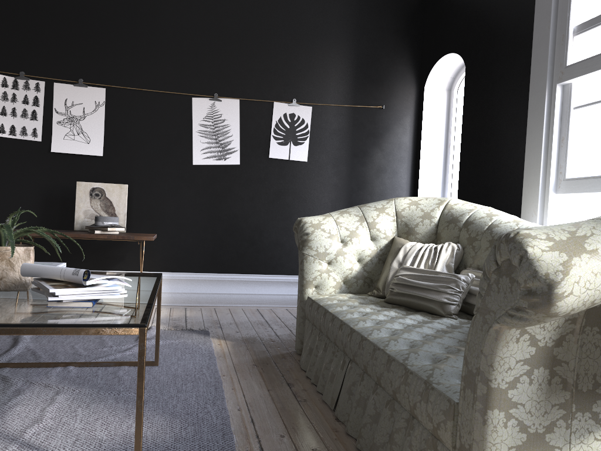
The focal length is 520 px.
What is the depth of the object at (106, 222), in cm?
446.7
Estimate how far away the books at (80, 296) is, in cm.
209.3
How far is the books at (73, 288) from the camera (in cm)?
204.8
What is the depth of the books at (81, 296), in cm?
205.3
